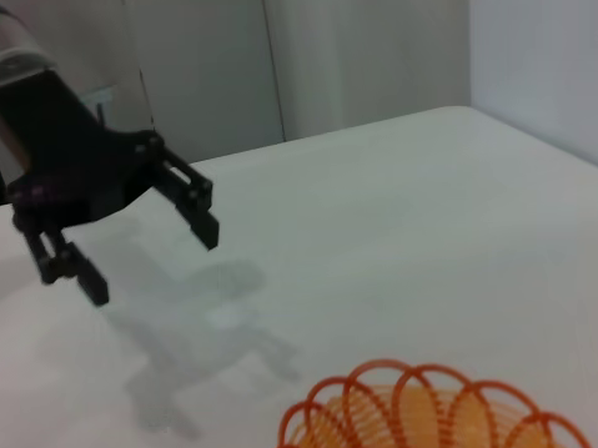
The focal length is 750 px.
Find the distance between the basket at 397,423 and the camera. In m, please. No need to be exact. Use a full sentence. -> The basket at 397,423 appears at a camera distance of 0.37 m.
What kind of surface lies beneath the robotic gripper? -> A plain, white, flat surface resembling a tabletop lies beneath it.
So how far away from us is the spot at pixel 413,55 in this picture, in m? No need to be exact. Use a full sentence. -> The range from the camera to the spot at pixel 413,55 is 1.26 m.
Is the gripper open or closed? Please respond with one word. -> Open
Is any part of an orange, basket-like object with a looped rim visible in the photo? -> Yes, at the lower right.
